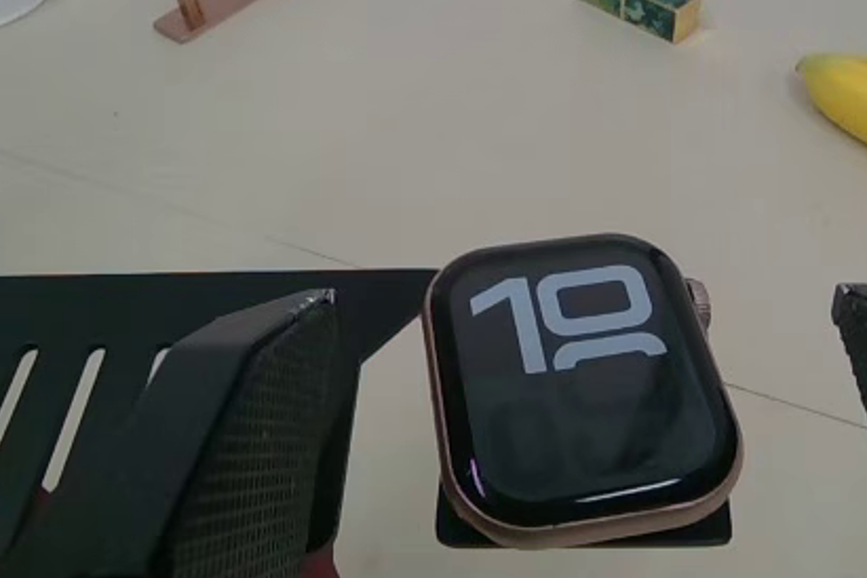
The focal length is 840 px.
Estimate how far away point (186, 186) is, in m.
0.38
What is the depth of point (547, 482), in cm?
9.1
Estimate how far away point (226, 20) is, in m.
0.47
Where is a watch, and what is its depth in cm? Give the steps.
Position in the image: (579, 395)
Endpoints: (435, 408), (717, 373)
Apparent span = √((717 − 435)² + (408 − 373)²) = 284 px
True span ≈ 3.4 cm
Depth = focal length × true span ÷ apparent span = 840 × 3.4 ÷ 284 = 10.1 cm
